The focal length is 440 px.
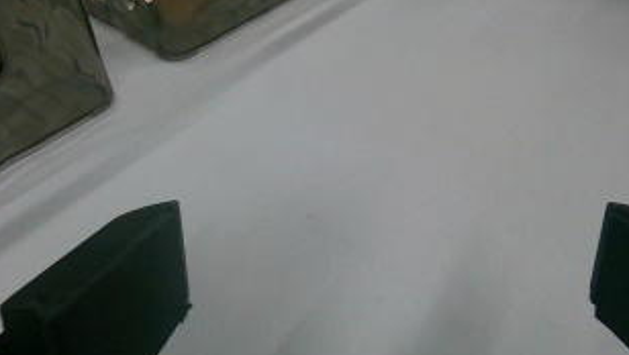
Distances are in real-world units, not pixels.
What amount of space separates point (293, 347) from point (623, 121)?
0.195 m

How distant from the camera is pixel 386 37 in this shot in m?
0.242

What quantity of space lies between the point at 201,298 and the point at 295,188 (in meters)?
0.053

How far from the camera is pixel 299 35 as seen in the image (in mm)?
237

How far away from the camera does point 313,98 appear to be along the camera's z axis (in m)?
0.203

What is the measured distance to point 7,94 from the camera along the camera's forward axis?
15.4 centimetres

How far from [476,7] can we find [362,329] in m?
0.228

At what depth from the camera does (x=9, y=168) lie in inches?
6.55

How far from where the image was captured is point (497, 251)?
0.503ft

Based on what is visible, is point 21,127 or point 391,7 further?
point 391,7

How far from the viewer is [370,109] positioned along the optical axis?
201 mm

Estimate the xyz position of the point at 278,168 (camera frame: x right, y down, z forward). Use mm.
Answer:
(-13, -3, 174)

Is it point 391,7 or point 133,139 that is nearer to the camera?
point 133,139

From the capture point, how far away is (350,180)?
0.172 meters

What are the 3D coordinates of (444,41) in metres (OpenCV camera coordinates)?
(0.073, -0.076, 0.245)

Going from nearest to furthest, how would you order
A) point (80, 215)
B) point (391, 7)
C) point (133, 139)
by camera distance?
point (80, 215)
point (133, 139)
point (391, 7)

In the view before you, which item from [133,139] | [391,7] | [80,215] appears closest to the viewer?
[80,215]

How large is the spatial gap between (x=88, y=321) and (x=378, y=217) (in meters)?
0.113

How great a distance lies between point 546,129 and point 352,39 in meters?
0.109

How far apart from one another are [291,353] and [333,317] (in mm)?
17

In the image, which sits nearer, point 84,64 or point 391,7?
point 84,64

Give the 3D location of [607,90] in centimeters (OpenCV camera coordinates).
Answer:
(15.7, -4.6, 22.5)

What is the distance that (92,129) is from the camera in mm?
182
